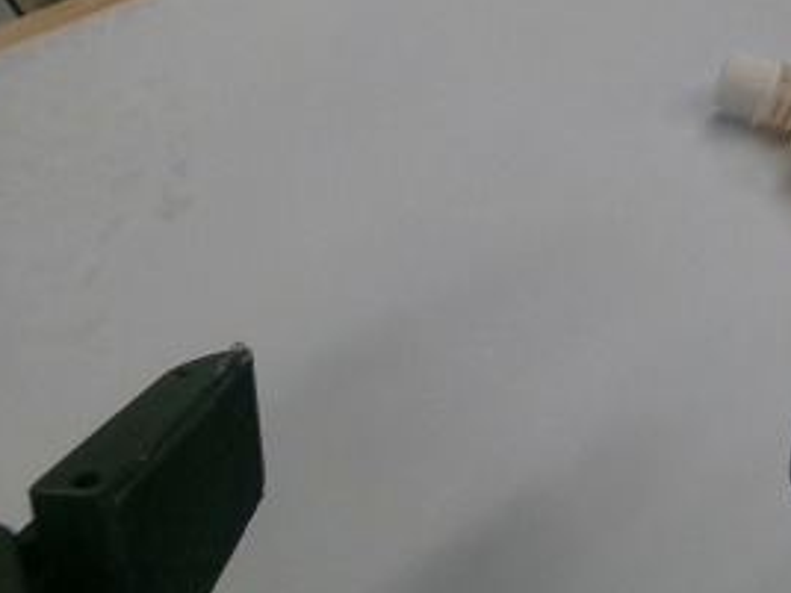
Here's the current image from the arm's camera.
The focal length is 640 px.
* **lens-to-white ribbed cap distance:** 205 millimeters
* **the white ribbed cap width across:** 18 millimeters
